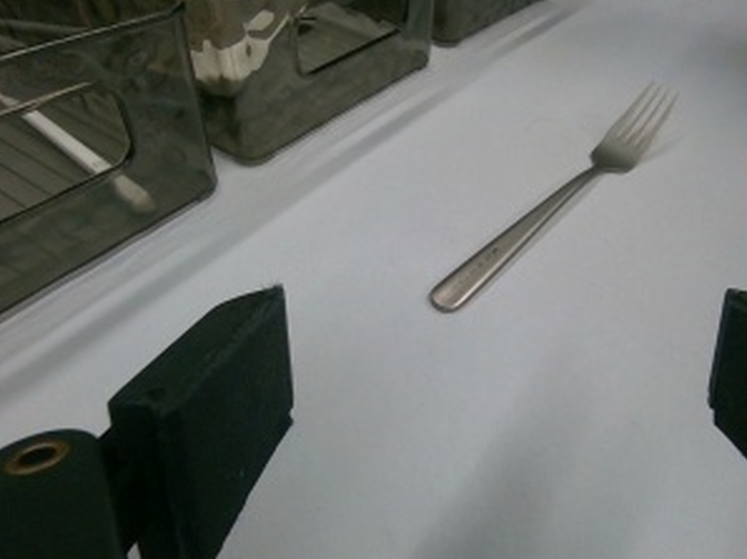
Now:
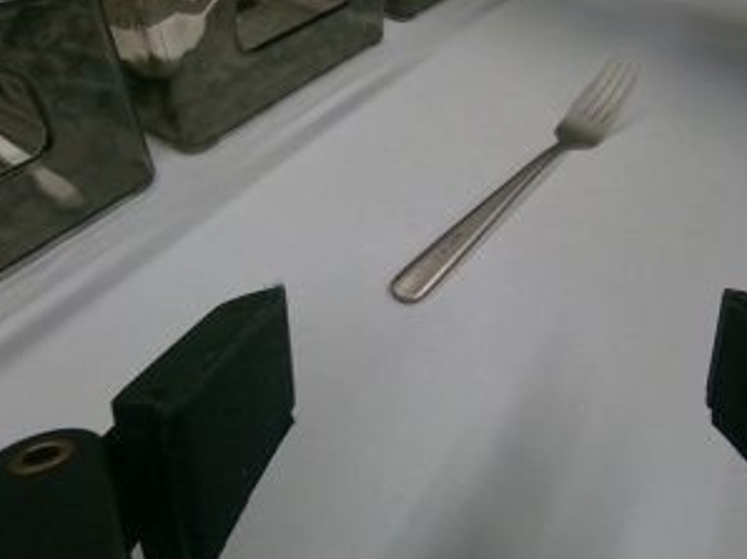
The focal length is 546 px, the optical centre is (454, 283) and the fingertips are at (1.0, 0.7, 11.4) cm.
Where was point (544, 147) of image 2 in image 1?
[580, 170]
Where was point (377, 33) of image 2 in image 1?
[423, 59]
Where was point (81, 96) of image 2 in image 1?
[159, 113]
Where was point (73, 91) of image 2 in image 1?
[153, 108]
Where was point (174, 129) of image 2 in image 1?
[235, 143]
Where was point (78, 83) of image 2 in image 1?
[158, 102]
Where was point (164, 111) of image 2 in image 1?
[228, 126]
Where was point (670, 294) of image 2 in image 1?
[696, 313]
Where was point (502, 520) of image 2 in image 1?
[505, 522]
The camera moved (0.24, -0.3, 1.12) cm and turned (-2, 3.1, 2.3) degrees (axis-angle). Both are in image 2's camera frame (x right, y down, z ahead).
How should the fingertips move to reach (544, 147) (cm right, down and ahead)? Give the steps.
Same point in image 1: (580, 170)
Lens distortion: small
Corrected for the turn = (580, 170) rotated by (2, -3.1, -2.3) degrees = (545, 147)
Shift in x = 545 - 544 = 1 px, too small to triangulate
Depth ~ 26.8 cm
Right of the camera = (x - centre x) * depth / focal length = (544 - 454) * 26.8 / 546 = 4.4 cm
Down from the camera = (y - centre y) * depth / focal length = (147 - 283) * 26.8 / 546 = -6.7 cm
Offset = (right, down, depth) - fingertips = (4.4, -6.7, 26.8) - (1.0, 0.7, 11.4) = (3.4, -7.4, 15.4) cm
If I closed now, would that point be between the fingertips? no
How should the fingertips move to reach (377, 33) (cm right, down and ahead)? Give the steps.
Same point in image 1: (423, 59)
Lens distortion: small
Corrected for the turn = (423, 59) rotated by (2, -3.1, -2.3) degrees = (383, 37)
Shift in x = 383 - 377 = 6 px, too small to triangulate
Depth ~ 31.1 cm
Right of the camera = (x - centre x) * depth / focal length = (377 - 454) * 31.1 / 546 = -4.4 cm
Down from the camera = (y - centre y) * depth / focal length = (33 - 283) * 31.1 / 546 = -14.2 cm
Offset = (right, down, depth) - fingertips = (-4.4, -14.2, 31.1) - (1.0, 0.7, 11.4) = (-5.4, -14.9, 19.7) cm
If I closed now, would that point be between the fingertips? no
